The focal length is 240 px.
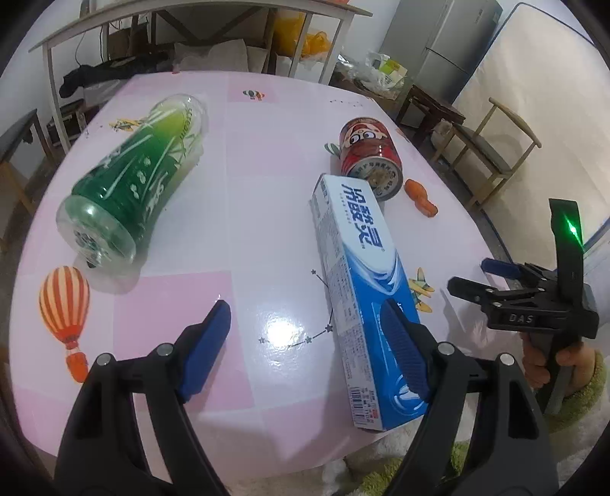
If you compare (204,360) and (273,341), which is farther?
(273,341)

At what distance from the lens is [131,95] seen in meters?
0.298

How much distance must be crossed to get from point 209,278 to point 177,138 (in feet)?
0.400

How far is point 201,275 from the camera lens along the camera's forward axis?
6.22 inches

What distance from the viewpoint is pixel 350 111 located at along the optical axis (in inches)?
15.81

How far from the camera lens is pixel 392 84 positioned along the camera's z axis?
1.388 m

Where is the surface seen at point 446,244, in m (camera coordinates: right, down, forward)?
(0.169, 0.002, 0.248)

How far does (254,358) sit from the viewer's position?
0.135 meters

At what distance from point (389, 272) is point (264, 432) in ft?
0.448

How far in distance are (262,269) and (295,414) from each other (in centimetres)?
10.7

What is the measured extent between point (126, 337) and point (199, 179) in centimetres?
16.0

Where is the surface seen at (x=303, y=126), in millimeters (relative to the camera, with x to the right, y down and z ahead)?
(-4, -172, 318)

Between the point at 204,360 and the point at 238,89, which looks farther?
the point at 238,89

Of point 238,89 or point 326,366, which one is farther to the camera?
point 238,89

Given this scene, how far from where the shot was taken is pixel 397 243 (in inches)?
8.87

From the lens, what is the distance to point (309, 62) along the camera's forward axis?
4.111 feet

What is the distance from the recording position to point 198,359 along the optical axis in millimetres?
76
